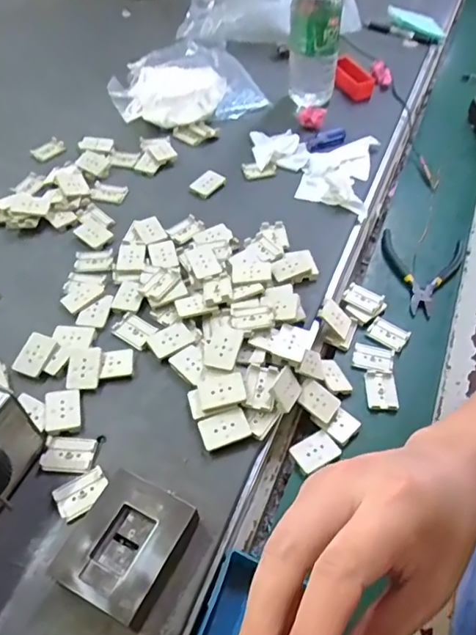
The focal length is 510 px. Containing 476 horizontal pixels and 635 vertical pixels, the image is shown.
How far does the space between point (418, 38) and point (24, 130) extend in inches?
23.88

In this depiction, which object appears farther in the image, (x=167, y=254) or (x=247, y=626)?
(x=167, y=254)

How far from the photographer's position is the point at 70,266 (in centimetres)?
52.0

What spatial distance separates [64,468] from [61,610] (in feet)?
0.316

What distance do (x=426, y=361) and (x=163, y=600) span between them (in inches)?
12.49

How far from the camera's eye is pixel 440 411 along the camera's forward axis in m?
0.453

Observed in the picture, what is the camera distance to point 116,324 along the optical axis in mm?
476

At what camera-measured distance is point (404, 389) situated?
46.9 cm

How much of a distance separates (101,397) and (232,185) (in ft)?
0.995

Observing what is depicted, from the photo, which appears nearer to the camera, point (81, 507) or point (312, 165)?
point (81, 507)

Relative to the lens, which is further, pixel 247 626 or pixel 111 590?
pixel 111 590

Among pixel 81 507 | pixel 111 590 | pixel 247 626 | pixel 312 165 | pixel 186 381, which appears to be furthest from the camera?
pixel 312 165

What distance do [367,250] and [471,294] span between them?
0.411 feet

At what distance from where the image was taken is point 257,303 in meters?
0.468

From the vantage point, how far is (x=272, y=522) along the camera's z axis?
0.411 m

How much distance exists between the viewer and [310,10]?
598 millimetres

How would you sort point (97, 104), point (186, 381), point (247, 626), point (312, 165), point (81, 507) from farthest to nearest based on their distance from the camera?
1. point (97, 104)
2. point (312, 165)
3. point (186, 381)
4. point (81, 507)
5. point (247, 626)

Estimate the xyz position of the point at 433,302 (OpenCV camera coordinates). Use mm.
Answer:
(205, -15, 531)

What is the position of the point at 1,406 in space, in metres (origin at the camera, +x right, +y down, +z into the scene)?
(-0.158, 0.060, 0.344)

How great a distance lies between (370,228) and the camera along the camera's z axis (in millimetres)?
611

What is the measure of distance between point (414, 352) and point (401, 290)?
7.8cm

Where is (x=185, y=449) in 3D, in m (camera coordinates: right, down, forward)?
(-0.041, 0.104, 0.401)

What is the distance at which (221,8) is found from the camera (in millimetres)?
781
